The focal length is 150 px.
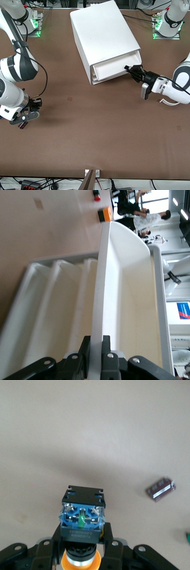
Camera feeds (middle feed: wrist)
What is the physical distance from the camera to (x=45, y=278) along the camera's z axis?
350mm

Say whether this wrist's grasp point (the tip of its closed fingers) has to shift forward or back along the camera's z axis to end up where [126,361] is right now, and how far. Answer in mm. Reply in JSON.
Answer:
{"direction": "back", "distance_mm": 48}

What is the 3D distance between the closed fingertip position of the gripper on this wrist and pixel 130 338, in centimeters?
14.2

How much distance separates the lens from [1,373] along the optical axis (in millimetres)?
266

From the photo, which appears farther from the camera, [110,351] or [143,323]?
[143,323]

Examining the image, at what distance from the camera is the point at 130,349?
0.28 metres

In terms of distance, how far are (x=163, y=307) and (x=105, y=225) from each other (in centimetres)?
14.3

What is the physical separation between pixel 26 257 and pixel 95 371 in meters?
0.31

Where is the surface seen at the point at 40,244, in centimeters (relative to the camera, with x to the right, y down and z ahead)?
(-14.1, -10.5, 41.0)

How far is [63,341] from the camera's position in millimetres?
286

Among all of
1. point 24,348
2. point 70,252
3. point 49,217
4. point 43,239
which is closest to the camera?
point 24,348

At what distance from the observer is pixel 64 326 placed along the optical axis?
29.8cm

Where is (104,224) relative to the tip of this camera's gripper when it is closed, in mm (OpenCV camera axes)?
(11, -150, 55)

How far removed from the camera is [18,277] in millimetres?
337

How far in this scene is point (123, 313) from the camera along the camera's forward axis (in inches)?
10.89

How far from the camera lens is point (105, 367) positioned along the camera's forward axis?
0.322 feet

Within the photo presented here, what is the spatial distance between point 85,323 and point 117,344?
0.196ft

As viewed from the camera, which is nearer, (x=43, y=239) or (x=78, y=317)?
(x=78, y=317)

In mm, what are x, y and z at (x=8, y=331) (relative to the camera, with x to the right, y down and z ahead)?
(-156, 85, 288)

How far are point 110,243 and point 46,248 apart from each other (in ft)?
0.80

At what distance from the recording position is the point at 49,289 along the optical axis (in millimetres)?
299

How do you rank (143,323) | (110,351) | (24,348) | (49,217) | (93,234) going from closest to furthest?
(110,351)
(24,348)
(143,323)
(49,217)
(93,234)

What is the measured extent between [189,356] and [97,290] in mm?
1575

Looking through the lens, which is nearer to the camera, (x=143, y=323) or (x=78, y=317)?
(x=78, y=317)

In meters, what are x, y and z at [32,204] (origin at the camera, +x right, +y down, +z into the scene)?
(-0.155, -0.200, 0.392)

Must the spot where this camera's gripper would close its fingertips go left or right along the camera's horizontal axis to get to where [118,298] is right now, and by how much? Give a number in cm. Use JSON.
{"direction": "right", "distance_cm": 3.9}

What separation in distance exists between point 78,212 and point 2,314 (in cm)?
52.1
